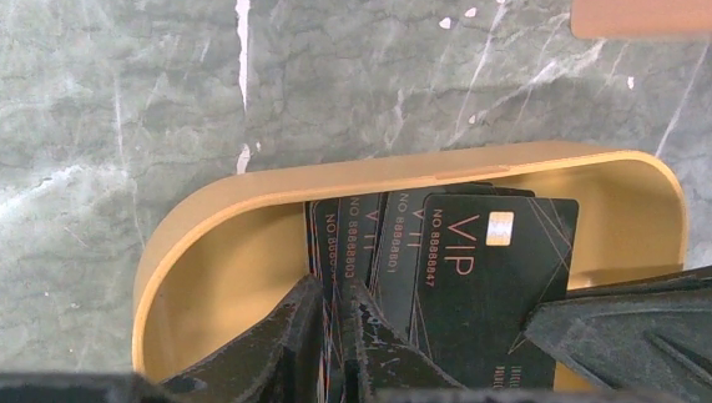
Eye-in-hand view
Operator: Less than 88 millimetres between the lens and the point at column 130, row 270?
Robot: no
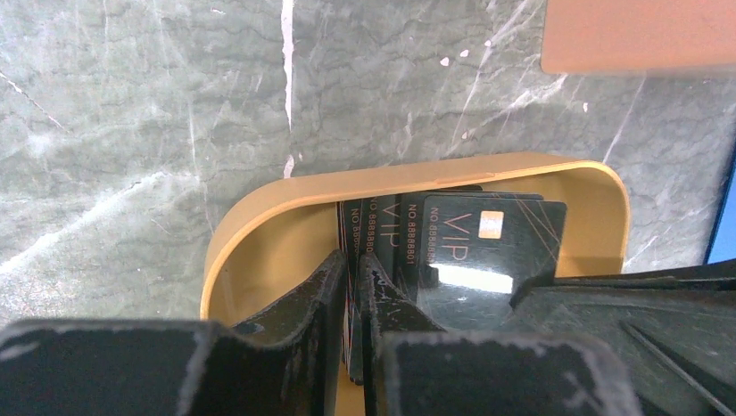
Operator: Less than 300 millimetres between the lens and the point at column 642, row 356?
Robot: yes
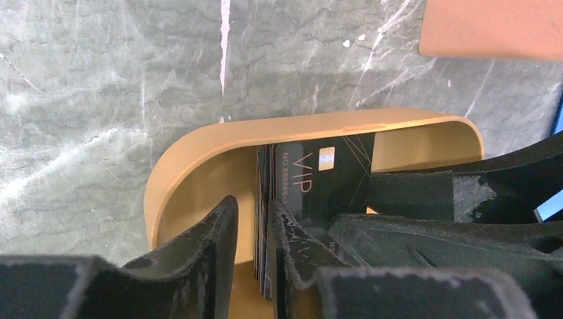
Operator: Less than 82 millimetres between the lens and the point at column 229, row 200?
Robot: no
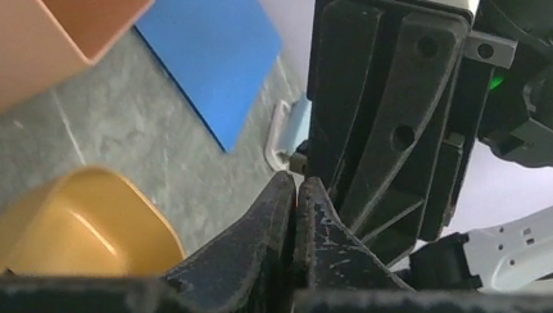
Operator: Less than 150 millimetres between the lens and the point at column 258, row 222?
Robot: yes
